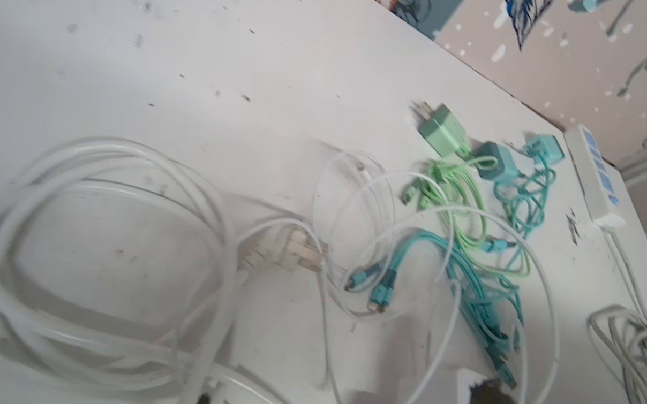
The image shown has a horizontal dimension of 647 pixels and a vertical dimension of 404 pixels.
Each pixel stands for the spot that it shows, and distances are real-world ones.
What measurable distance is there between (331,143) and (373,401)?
0.204m

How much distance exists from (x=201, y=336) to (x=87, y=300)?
0.061 m

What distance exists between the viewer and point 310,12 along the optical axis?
0.407 m

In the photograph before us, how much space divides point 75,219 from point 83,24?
0.138 meters

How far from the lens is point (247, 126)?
29.4 centimetres

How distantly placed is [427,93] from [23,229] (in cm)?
42.4

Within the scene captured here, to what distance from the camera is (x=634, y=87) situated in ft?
2.099

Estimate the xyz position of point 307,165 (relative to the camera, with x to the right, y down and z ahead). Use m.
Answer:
(-0.013, -0.029, 0.309)

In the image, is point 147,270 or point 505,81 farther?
point 505,81

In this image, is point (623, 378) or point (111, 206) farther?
point (623, 378)

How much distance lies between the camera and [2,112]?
20.9 centimetres

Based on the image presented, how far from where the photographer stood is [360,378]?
24.9 centimetres

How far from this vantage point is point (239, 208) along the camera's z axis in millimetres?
259

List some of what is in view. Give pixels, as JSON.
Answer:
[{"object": "cable coil", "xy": [89, 350]}]

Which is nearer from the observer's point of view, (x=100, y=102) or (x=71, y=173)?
(x=71, y=173)

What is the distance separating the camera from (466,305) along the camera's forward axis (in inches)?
13.09

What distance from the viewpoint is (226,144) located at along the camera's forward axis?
27.7cm

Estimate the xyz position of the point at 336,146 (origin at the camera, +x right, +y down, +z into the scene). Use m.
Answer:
(0.013, -0.047, 0.337)
